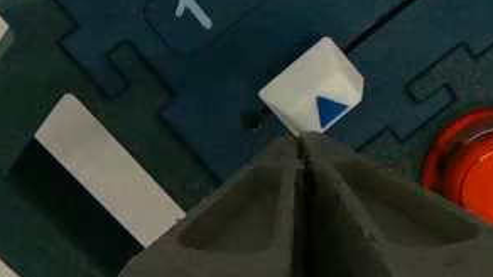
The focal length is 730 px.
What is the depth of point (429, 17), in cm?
16.1
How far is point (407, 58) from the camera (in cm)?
16.2
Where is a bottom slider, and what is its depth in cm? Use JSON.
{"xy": [313, 86], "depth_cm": 14.9}
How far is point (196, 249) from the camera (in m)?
0.09
